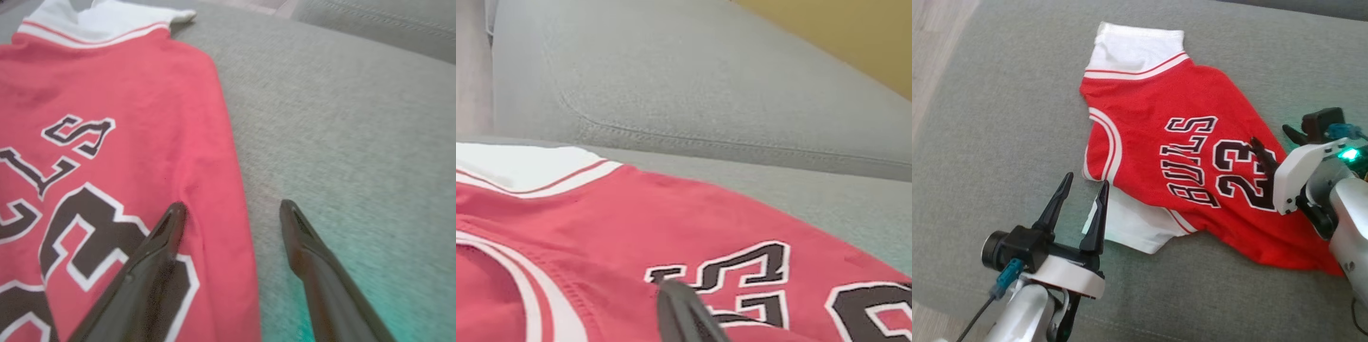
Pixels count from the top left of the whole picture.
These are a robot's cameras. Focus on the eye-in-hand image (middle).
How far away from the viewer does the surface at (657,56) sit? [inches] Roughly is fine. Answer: Estimated at 30 inches.
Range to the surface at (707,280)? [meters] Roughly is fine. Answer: It's roughly 0.26 meters from the lens.
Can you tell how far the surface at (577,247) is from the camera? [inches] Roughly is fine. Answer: The depth is 10 inches.
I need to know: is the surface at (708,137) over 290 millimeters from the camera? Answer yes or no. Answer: yes
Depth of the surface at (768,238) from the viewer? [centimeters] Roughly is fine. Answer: Close to 30 centimeters.
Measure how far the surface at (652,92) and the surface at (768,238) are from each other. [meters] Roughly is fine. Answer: About 0.39 meters, straight-line.
